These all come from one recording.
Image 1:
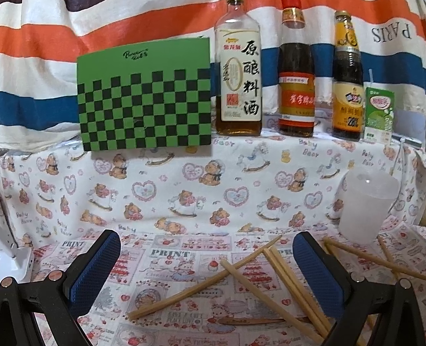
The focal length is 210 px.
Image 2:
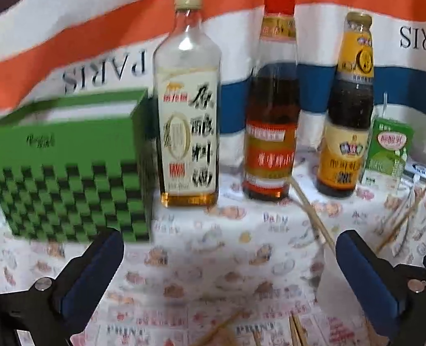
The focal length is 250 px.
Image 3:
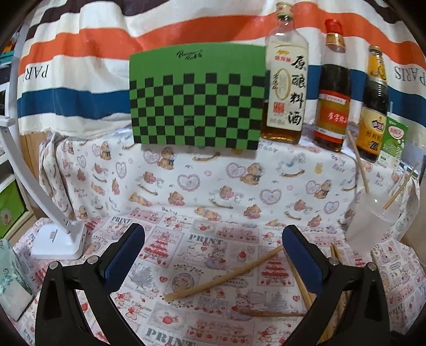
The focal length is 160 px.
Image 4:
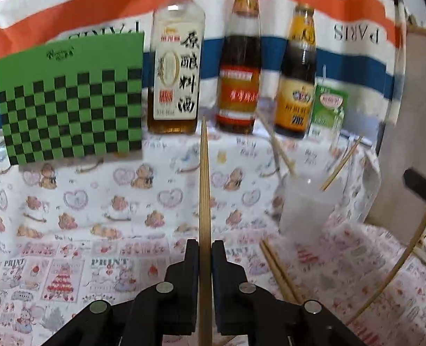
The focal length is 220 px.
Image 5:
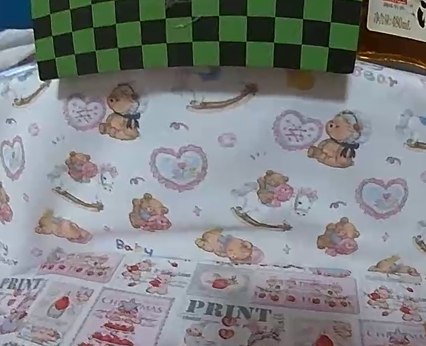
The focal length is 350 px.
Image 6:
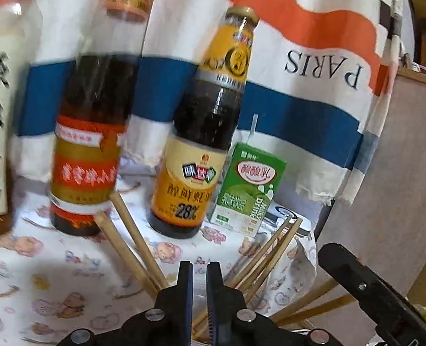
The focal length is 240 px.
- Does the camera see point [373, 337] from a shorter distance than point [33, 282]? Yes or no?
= No
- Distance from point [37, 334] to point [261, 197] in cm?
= 30.0
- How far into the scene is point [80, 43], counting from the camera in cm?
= 15.0
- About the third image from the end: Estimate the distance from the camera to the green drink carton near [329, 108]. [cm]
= 35.4
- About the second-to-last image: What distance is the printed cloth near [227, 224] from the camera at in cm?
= 23.5
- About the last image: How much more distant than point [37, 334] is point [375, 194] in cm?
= 17.6
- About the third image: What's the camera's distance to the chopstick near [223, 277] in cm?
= 18.3
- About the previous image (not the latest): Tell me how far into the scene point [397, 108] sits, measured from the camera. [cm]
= 18.3
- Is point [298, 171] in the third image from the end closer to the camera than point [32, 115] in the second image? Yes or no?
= No
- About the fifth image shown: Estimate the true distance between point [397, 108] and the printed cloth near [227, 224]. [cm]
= 13.3
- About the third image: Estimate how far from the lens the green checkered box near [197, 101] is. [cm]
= 17.6
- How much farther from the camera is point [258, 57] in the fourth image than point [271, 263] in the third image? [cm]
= 7.8
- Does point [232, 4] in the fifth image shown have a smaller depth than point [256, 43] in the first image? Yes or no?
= Yes
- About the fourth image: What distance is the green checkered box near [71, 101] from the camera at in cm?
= 17.4
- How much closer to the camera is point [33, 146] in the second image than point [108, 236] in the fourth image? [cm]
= 10.2
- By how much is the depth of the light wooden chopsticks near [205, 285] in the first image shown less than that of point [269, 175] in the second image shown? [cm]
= 8.7
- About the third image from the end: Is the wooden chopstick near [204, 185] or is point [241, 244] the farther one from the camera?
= point [241, 244]
